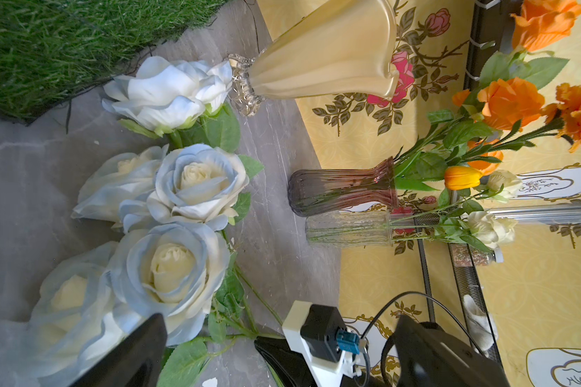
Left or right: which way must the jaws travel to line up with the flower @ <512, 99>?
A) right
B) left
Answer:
A
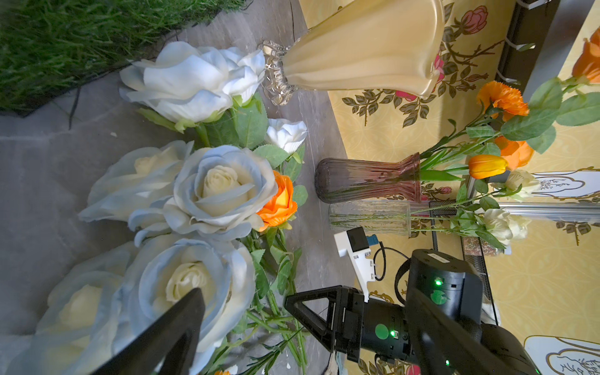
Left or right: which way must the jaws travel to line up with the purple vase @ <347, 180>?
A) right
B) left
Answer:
A
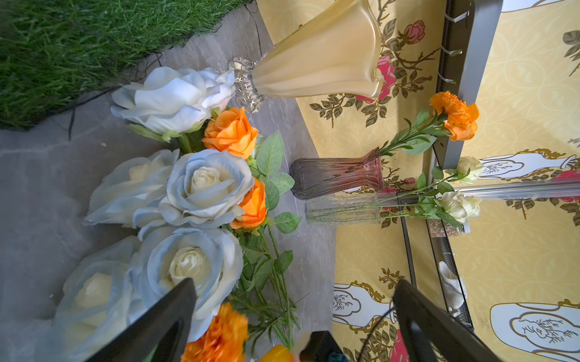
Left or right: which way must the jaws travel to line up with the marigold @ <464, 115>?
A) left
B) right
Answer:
B
